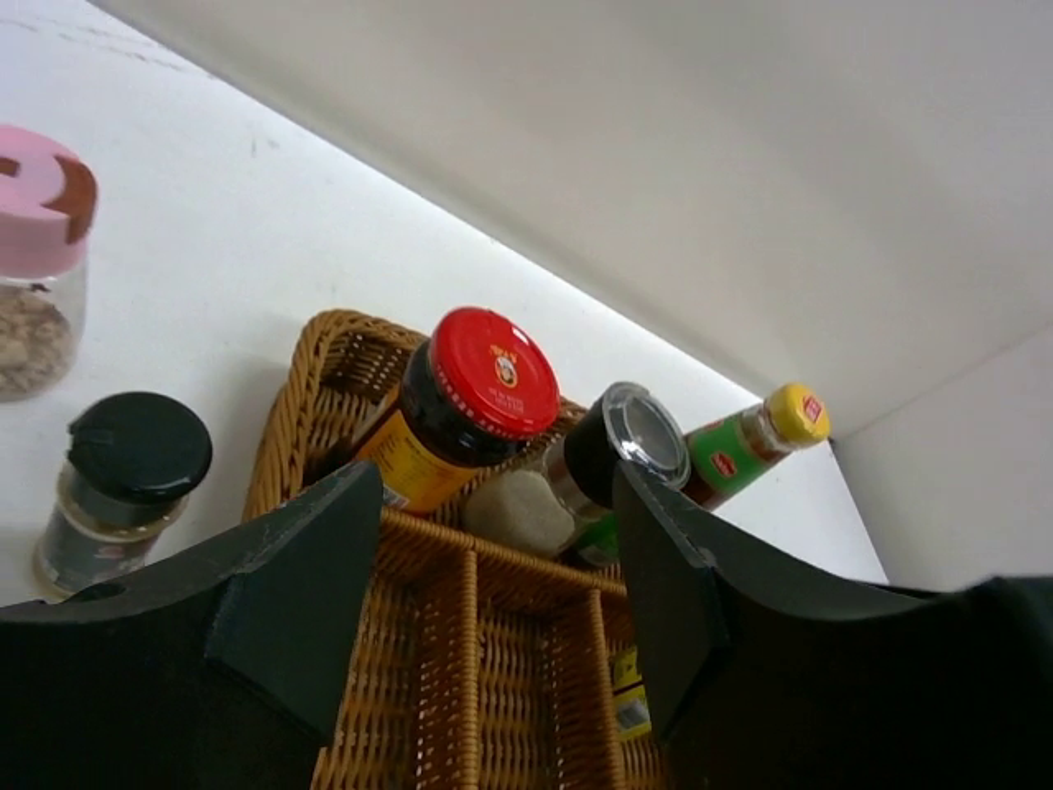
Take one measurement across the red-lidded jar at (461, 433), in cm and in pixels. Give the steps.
True span: about 5.5 cm
Edges: (401, 382), (497, 464)
Span in pixels = sqrt((497 - 401)^2 + (464 - 382)^2) = 126 px
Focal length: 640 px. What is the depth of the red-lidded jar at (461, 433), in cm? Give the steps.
Distance = focal length * true span / span in pixels = 640 * 5.5 / 126 = 27.9 cm
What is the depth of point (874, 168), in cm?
61.4
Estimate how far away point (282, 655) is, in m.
0.091
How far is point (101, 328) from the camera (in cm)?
32.8
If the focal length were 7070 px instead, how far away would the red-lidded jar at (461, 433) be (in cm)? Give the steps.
Distance = focal length * true span / span in pixels = 7070 * 5.5 / 126 = 308.6 cm
